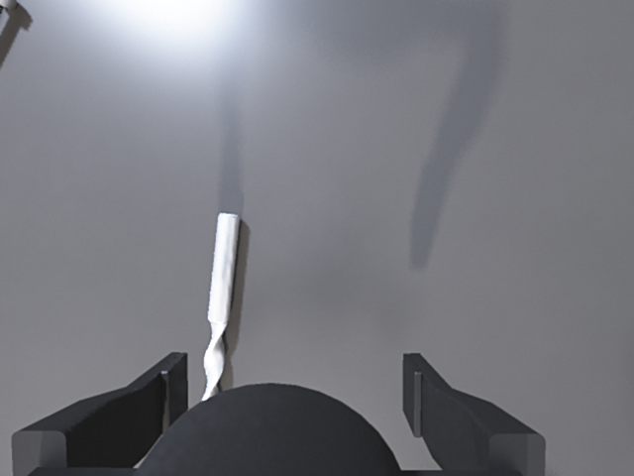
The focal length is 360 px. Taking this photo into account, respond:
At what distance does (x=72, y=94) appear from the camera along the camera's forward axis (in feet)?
0.556

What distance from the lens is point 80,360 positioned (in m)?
0.180

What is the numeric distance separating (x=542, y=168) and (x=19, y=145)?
9.55 inches

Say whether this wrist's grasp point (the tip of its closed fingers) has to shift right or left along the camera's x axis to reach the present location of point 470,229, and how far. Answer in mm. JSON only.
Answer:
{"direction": "right", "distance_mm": 76}

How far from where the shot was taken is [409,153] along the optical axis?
0.159 metres

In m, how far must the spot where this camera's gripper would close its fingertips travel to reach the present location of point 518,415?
0.108

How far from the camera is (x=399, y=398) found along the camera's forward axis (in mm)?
168

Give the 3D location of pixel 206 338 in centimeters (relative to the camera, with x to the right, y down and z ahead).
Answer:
(-5.4, 4.9, 17.4)

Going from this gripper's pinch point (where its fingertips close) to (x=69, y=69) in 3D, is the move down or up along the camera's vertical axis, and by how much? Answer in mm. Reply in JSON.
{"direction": "up", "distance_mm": 133}

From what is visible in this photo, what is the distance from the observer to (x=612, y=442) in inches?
6.38

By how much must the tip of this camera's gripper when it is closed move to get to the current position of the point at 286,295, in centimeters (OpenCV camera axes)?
(-0.6, -2.7, 3.3)

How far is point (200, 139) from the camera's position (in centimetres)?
16.6

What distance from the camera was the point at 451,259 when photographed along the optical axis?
0.529 feet

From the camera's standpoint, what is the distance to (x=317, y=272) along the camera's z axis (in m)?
0.167

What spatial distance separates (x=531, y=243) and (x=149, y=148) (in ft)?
0.587

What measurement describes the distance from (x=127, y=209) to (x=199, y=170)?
41 mm

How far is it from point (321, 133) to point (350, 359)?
105 millimetres

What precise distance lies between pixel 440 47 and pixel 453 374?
0.145 m

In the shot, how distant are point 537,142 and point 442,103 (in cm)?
4.4

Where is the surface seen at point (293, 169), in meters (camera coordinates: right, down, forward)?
(-0.011, -0.031, 0.164)

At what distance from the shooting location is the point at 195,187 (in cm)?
16.8

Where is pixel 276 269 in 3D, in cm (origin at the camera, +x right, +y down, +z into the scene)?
(-1.9, 1.5, 16.8)
